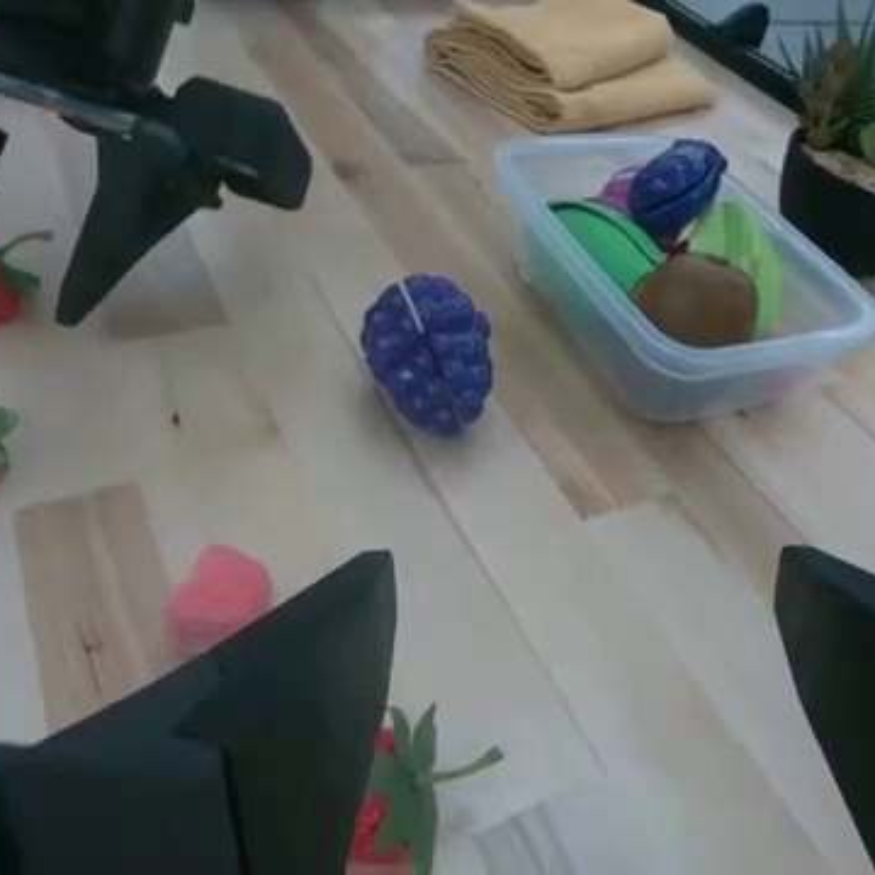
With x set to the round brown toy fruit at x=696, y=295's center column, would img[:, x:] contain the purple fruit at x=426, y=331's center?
no

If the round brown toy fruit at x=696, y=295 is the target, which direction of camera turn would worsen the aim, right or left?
left

